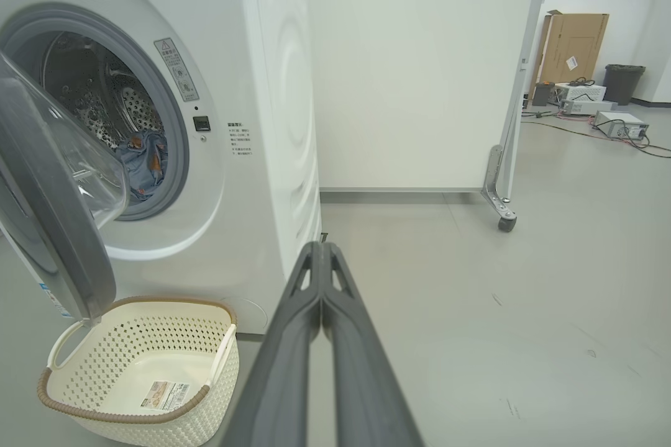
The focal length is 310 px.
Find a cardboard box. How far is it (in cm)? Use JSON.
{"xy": [573, 31], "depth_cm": 229.0}
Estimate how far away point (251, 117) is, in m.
0.403
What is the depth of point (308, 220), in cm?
75.6
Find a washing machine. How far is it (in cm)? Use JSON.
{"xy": [181, 70], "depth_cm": 39.7}
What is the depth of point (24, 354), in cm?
65.8
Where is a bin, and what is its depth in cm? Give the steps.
Pixel: (622, 75)
Edge pixels: (604, 81), (636, 86)
Apparent span = √((636 - 604)² + (86 - 81)²) = 32 px
Real span ≈ 23.9 cm
Distance = focal length × real span / apparent span = 310 × 23.9 / 32 = 231.5 cm
